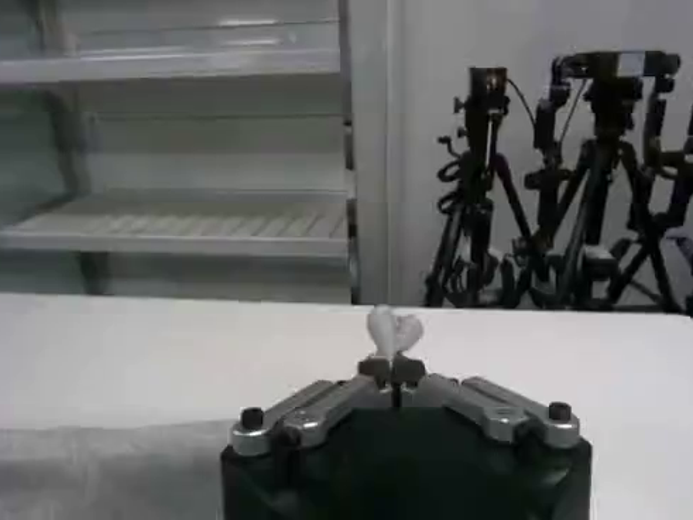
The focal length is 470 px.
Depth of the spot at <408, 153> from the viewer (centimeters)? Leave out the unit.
137.9
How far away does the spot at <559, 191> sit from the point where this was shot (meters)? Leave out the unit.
1.017
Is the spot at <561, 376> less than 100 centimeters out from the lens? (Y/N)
Y.
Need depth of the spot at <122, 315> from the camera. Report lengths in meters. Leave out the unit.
0.603
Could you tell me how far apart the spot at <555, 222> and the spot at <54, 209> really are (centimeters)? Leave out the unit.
131.9
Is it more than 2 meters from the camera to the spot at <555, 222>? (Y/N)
N.
